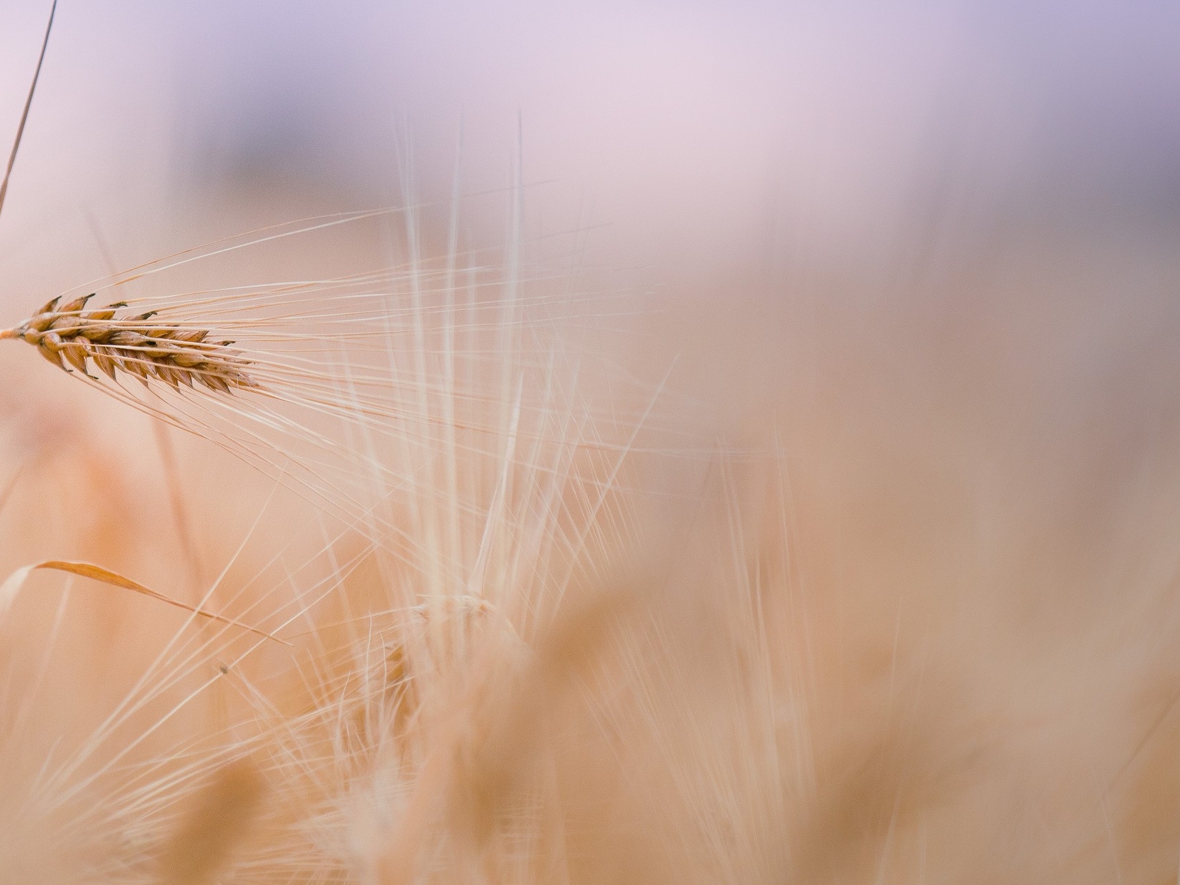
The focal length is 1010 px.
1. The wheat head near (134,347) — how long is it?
62 millimetres
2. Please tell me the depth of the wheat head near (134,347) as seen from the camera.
267 millimetres
